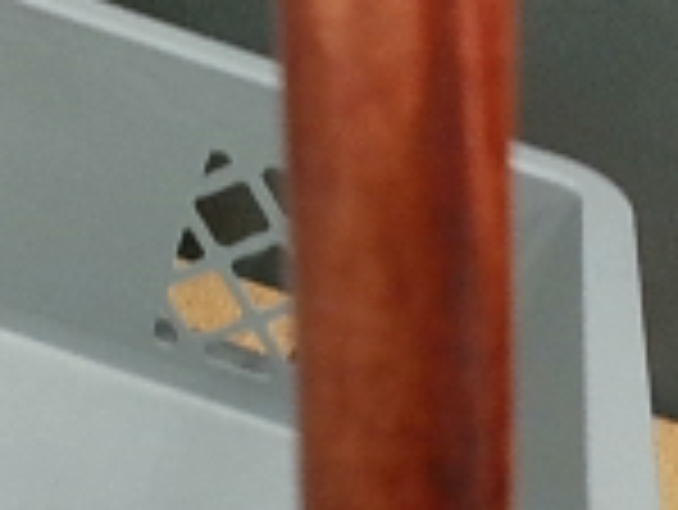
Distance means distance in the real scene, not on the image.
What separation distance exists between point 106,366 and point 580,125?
0.742 ft

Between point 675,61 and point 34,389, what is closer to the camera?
point 34,389

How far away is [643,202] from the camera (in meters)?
0.583

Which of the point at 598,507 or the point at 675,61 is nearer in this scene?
the point at 598,507

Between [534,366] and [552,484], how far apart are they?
0.065 metres

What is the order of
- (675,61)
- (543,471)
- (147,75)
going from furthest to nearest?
1. (675,61)
2. (147,75)
3. (543,471)

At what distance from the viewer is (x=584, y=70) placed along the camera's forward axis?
559 mm

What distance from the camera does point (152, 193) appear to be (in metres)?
0.428

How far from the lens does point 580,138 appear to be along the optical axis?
573 mm

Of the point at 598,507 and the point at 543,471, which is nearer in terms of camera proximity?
the point at 598,507

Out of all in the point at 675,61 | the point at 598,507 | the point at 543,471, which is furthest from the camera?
the point at 675,61

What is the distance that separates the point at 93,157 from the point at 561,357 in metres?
0.158

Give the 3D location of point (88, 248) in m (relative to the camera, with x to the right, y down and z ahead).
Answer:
(-0.080, -0.002, 0.440)

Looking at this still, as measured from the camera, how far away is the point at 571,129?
572 mm

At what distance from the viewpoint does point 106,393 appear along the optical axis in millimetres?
448

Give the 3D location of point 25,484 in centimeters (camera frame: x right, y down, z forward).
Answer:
(-9.2, 6.7, 40.4)

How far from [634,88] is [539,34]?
0.145 feet

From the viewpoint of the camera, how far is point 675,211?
58.4 cm

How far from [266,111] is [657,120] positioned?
0.703ft

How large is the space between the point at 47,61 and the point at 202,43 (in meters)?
0.047

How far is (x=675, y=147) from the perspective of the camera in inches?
22.44

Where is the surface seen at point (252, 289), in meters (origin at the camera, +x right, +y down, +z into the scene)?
(-0.038, 0.015, 0.606)

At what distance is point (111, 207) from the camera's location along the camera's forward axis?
1.418 feet
